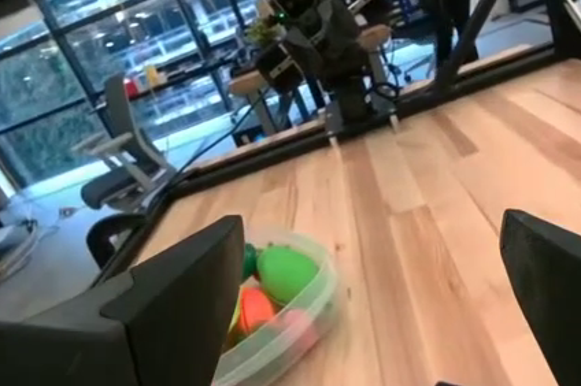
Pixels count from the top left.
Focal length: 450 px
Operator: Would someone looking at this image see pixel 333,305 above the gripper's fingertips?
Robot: no
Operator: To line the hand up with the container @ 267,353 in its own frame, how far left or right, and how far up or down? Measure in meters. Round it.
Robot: 0.05m to the left, 0.17m down
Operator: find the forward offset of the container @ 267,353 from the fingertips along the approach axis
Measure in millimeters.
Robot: about 137mm
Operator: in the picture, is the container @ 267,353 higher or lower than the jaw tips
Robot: lower
